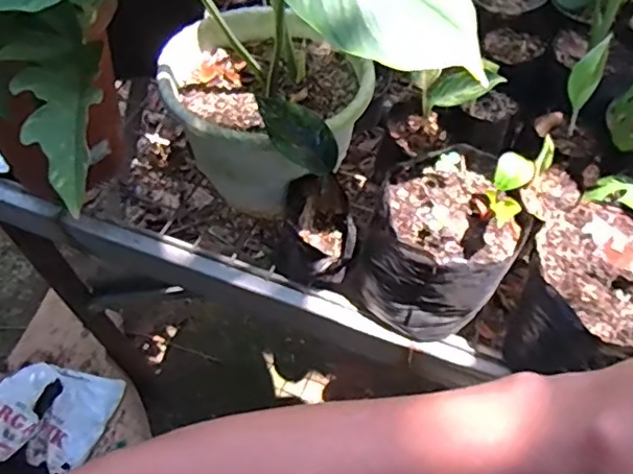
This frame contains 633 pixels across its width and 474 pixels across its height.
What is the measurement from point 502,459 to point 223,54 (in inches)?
23.41

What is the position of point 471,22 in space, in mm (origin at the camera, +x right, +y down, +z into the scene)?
(135, -186, 508)

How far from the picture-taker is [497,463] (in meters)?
0.24

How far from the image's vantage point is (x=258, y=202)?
0.67 m

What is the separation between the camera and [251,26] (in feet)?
2.34

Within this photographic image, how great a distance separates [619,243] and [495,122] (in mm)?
235

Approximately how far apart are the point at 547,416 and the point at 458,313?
369mm

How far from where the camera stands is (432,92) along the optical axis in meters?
0.67

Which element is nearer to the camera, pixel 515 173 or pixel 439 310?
pixel 515 173

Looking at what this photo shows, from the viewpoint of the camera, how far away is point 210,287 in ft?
4.78

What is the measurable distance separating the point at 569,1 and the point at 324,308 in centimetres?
58.5

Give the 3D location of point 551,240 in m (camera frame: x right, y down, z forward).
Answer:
(0.225, 0.004, 0.556)

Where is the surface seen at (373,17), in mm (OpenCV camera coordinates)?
(43, -165, 440)

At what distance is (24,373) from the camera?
1.40 meters

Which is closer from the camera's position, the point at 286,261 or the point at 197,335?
the point at 286,261

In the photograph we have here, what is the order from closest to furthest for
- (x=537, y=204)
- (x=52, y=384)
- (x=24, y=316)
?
(x=537, y=204) → (x=52, y=384) → (x=24, y=316)

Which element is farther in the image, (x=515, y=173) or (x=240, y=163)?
(x=240, y=163)

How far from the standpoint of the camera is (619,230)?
566 millimetres

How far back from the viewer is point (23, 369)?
1415mm

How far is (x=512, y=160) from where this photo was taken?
0.54 meters

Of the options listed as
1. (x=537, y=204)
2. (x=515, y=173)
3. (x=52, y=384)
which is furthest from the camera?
(x=52, y=384)

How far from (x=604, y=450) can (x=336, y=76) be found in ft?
1.78

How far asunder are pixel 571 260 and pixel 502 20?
44.8 centimetres
